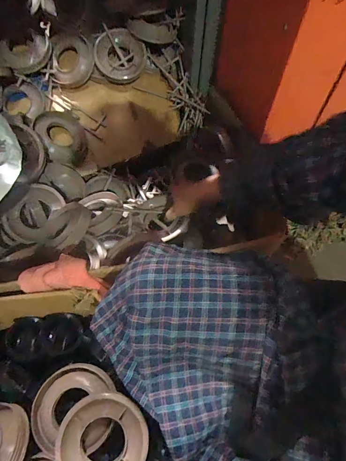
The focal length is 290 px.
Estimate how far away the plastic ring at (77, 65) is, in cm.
72.3
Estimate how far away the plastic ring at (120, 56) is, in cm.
72.9
